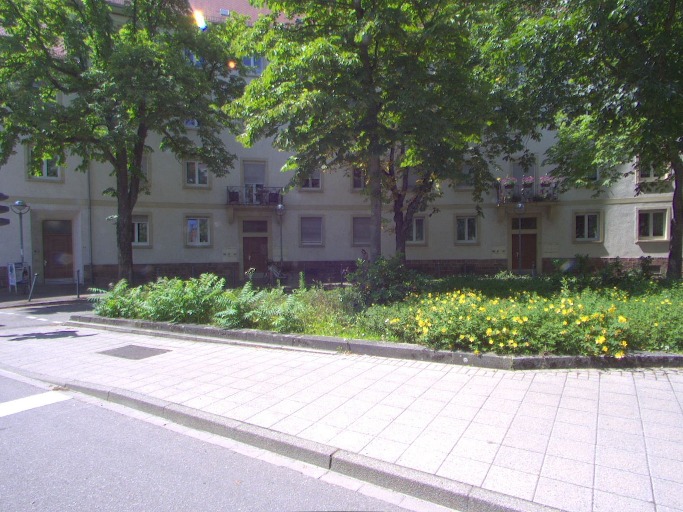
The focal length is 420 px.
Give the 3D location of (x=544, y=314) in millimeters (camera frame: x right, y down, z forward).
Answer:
(2506, 699, 5181)

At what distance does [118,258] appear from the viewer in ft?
68.8

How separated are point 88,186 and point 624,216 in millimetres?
27534

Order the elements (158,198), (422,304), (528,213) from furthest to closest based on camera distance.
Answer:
1. (528,213)
2. (158,198)
3. (422,304)

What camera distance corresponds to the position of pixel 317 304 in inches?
363

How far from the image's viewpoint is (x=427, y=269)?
2437cm

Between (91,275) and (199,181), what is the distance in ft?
23.1

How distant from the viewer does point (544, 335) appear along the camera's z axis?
16.4ft

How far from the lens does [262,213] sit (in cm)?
2344

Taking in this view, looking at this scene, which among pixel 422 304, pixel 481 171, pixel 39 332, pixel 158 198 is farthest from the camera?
pixel 158 198

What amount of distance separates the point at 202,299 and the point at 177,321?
77 cm

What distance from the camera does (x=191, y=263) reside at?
22.3 metres

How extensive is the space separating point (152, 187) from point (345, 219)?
10.4 meters

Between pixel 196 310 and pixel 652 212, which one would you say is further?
pixel 652 212

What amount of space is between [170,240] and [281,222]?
5.86m

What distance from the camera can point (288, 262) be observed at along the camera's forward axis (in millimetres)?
23715

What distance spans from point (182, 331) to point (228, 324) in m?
1.11

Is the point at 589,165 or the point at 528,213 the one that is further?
the point at 528,213

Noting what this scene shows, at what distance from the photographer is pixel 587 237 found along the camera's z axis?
23.2 metres

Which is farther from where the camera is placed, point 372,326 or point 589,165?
point 589,165

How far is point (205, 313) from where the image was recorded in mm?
8355

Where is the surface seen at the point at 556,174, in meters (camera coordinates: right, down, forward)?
(9.93, -3.64, 19.58)

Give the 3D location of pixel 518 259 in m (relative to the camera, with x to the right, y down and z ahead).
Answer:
(10.14, 0.20, 24.04)
